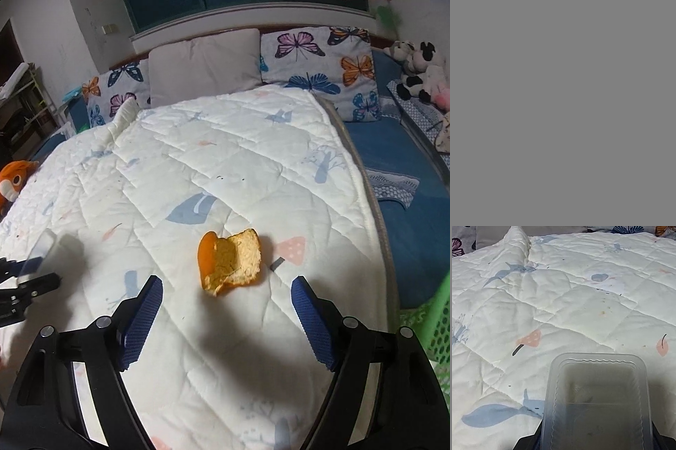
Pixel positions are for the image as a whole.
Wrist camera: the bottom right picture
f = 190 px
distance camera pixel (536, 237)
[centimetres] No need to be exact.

37 centimetres

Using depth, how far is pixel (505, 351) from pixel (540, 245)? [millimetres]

253 millimetres

